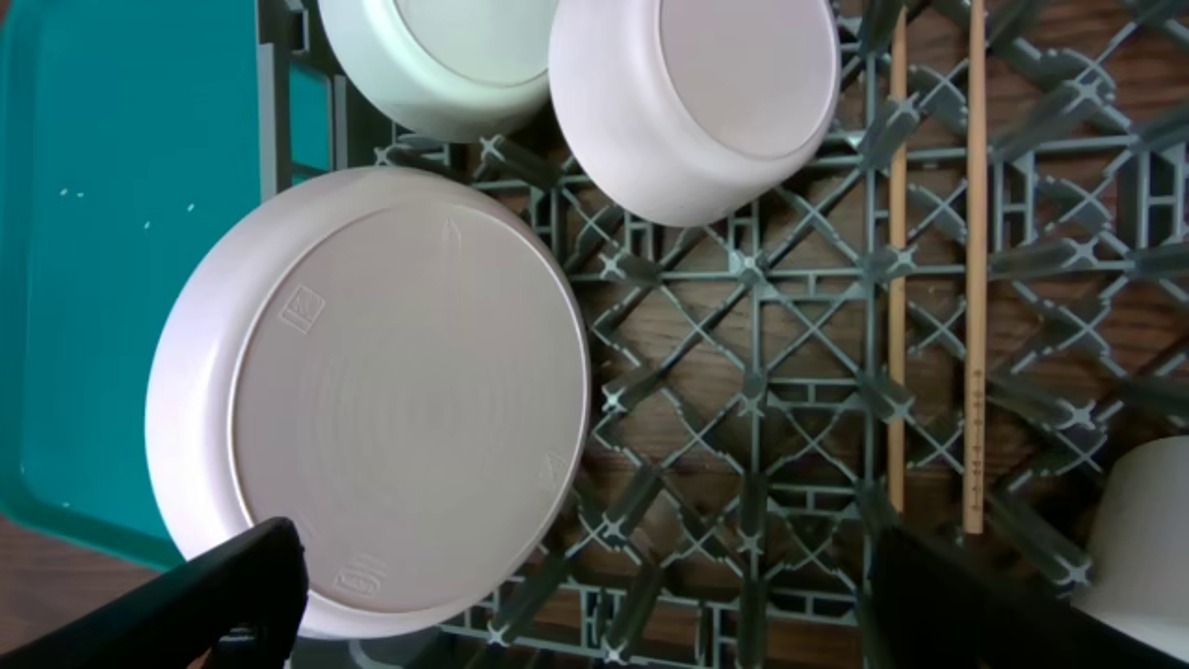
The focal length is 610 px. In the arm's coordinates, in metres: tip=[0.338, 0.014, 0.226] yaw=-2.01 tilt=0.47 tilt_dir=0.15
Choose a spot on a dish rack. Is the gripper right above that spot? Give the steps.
Dish rack: at (744, 372)
Spot straight below the gripper: (711, 380)
Offset right in the image ~ 0.017 m
Offset up in the image ~ 0.006 m
Image right, in the arm's axes = (cos(yaw), sin(yaw)) = (cos(-2.01), sin(-2.01)) = (-0.425, -0.905)
Image up, in the arm's axes = (-sin(yaw), cos(yaw)) = (0.905, -0.425)
Move = offset right * image right + offset up * image up = 0.017 * (-0.425, -0.905) + 0.006 * (0.905, -0.425) = (-0.002, -0.018) m
Goal = tip + move = (0.338, 0.014) + (-0.002, -0.018) = (0.336, -0.004) m
Length of the move = sqrt((-0.002)**2 + (-0.018)**2) = 0.018 m
Lined up (within 0.02 m)? 0.018 < 0.02, so yes
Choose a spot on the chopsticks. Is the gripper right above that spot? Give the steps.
Chopsticks: at (970, 279)
Spot straight below the gripper: (711, 380)
Offset right in the image ~ 0.114 m
Offset up in the image ~ 0.051 m
Image right, in the arm's axes = (cos(yaw), sin(yaw)) = (cos(-2.01), sin(-2.01)) = (-0.425, -0.905)
Image up, in the arm's axes = (-sin(yaw), cos(yaw)) = (0.905, -0.425)
Move = offset right * image right + offset up * image up = 0.114 * (-0.425, -0.905) + 0.051 * (0.905, -0.425) = (-0.002, -0.125) m
Goal = tip + move = (0.338, 0.014) + (-0.002, -0.125) = (0.336, -0.111) m
Length of the move = sqrt((-0.002)**2 + (-0.125)**2) = 0.125 m
Lined up (within 0.02 m)? 0.125 >= 0.02, so no
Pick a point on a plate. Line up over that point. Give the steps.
Plate: at (391, 391)
Spot straight below the gripper: (711, 380)
Offset right in the image ~ -0.101 m
Offset up in the image ~ 0.009 m
Image right, in the arm's axes = (cos(yaw), sin(yaw)) = (cos(-2.01), sin(-2.01)) = (-0.425, -0.905)
Image up, in the arm's axes = (-sin(yaw), cos(yaw)) = (0.905, -0.425)
Move = offset right * image right + offset up * image up = -0.101 * (-0.425, -0.905) + 0.009 * (0.905, -0.425) = (0.051, 0.088) m
Goal = tip + move = (0.338, 0.014) + (0.051, 0.088) = (0.389, 0.102) m
Length of the move = sqrt(0.051**2 + 0.088**2) = 0.102 m
Lined up before moving (within 0.02 m)? 0.102 >= 0.02, so no
